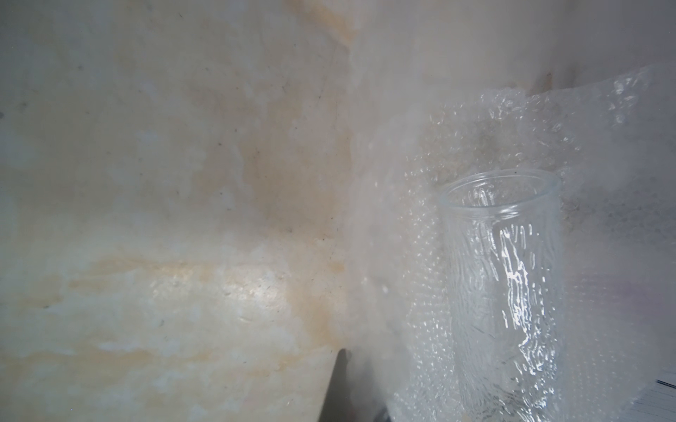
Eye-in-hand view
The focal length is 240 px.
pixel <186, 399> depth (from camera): 14 cm
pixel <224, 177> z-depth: 12 cm
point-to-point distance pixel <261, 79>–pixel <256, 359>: 16 cm
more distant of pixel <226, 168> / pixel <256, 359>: pixel <256, 359>
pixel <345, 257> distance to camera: 16 cm
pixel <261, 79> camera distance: 12 cm
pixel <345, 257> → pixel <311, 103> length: 9 cm
